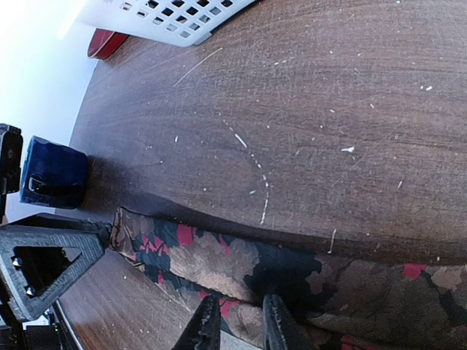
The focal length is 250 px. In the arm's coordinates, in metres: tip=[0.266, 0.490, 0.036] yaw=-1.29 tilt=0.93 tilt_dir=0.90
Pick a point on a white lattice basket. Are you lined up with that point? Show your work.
White lattice basket: pixel (184, 23)
Spot straight below the gripper: (256, 301)
Error right in the picture: about -0.036 m
Error up in the picture: about 0.177 m
Picture right, in the arm's axes = (cos(yaw), sin(yaw)) = (cos(-1.29), sin(-1.29)) = (0.277, -0.961)
Picture up, in the arm's axes = (-sin(yaw), cos(yaw)) = (0.961, 0.277)
Move = error right * picture right + error up * picture up = -0.036 * (0.277, -0.961) + 0.177 * (0.961, 0.277) = (0.160, 0.084) m
Target = tip + move = (0.266, 0.490) + (0.160, 0.084) = (0.426, 0.574) m
Distance to move = sqrt(0.160^2 + 0.084^2) = 0.181 m
Lined up (within 0.02 m)? 0.181 >= 0.02, so no
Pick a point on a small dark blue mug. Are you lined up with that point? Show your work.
Small dark blue mug: pixel (54, 176)
Spot straight below the gripper: (256, 301)
Error right in the picture: about -0.247 m
Error up in the picture: about 0.096 m
Picture right, in the arm's axes = (cos(yaw), sin(yaw)) = (cos(-1.29), sin(-1.29)) = (0.277, -0.961)
Picture up, in the arm's axes = (-sin(yaw), cos(yaw)) = (0.961, 0.277)
Move = error right * picture right + error up * picture up = -0.247 * (0.277, -0.961) + 0.096 * (0.961, 0.277) = (0.024, 0.264) m
Target = tip + move = (0.266, 0.490) + (0.024, 0.264) = (0.290, 0.754) m
Distance to move = sqrt(0.024^2 + 0.264^2) = 0.265 m
Lined up (within 0.02 m)? 0.265 >= 0.02, so no
